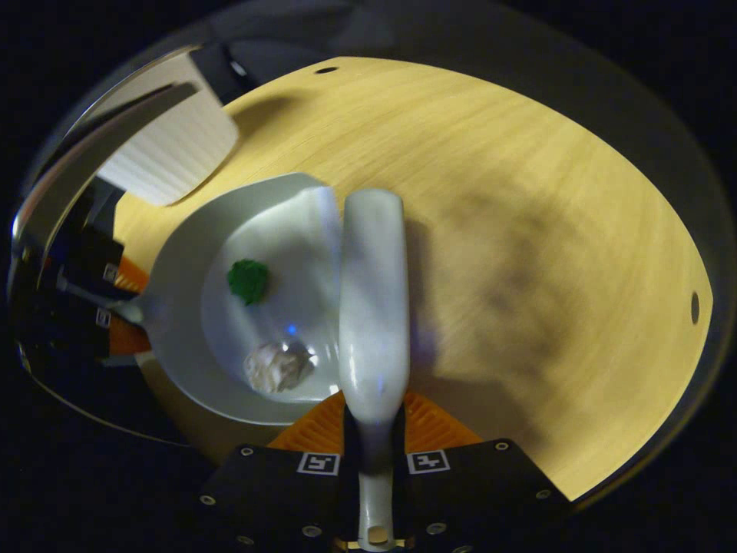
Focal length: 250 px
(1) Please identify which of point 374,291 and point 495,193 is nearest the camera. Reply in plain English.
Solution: Point 374,291 is closest.
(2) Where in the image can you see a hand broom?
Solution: 373,308
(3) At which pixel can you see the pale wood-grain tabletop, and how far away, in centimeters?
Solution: 548,230, 16.1 cm
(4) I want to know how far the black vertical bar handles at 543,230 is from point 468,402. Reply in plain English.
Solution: I'd need a view that shows the black vertical bar handles, and this one doesn't.
